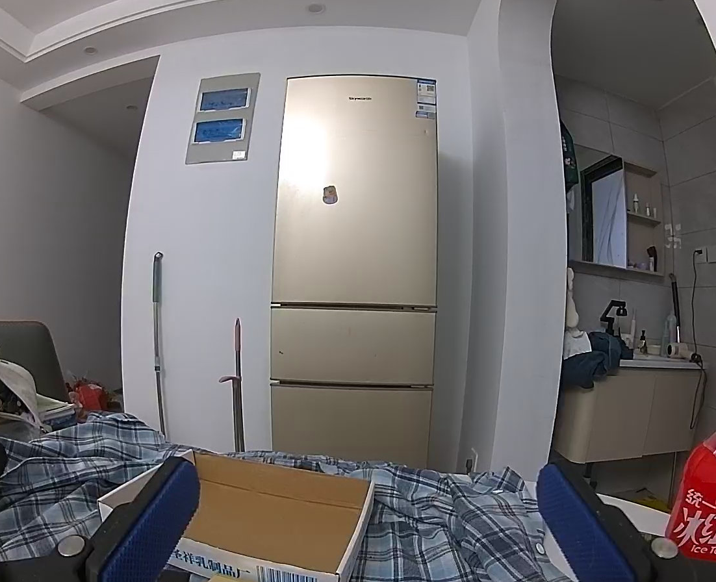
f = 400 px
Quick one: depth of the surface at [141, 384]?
approximately 174.5 cm
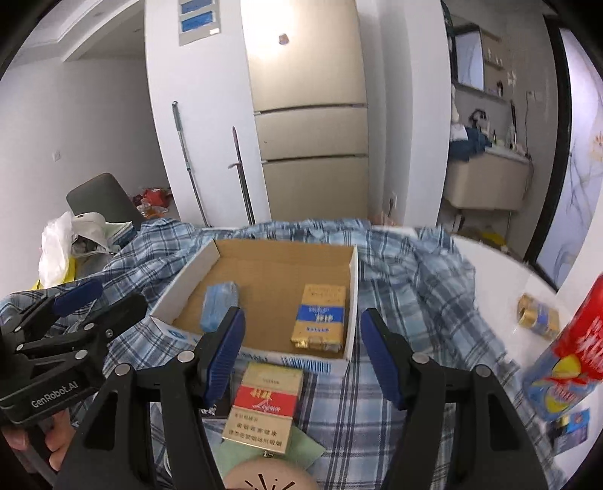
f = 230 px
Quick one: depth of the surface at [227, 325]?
approximately 9.1 cm
